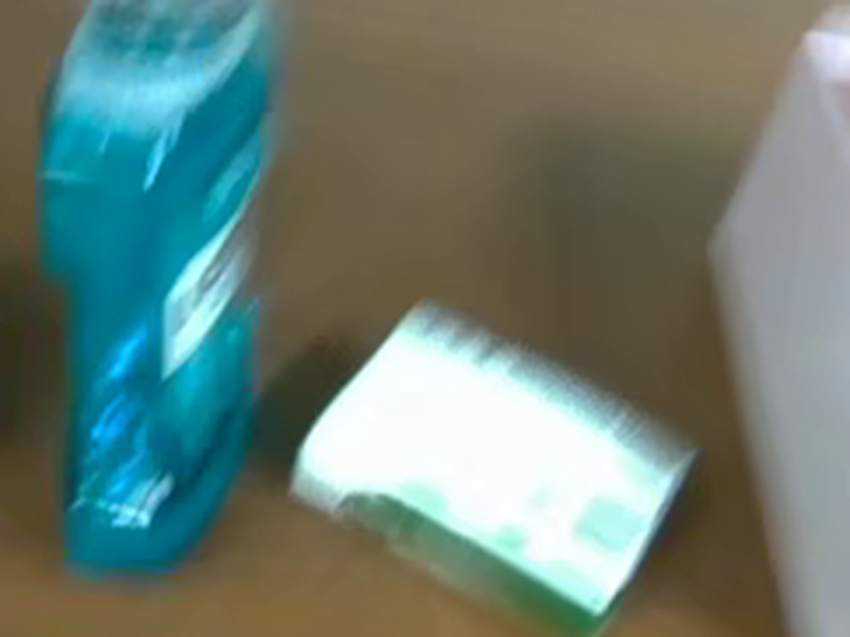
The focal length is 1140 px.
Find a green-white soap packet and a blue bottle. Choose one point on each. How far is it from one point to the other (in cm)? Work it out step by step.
Green-white soap packet: pixel (477, 453), depth ≈ 29.0 cm
Blue bottle: pixel (159, 120), depth ≈ 20.0 cm
Difference in the image plane ≈ 9.2 cm
Depth difference = 29.0 − 20.0 = 9.0 cm
Distance = √(difference in the image plane² + depth difference²) = √(9.2² + 9.0²) = 12.9 cm
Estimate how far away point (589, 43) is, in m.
0.524
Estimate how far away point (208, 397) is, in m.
0.258
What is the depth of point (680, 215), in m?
0.435
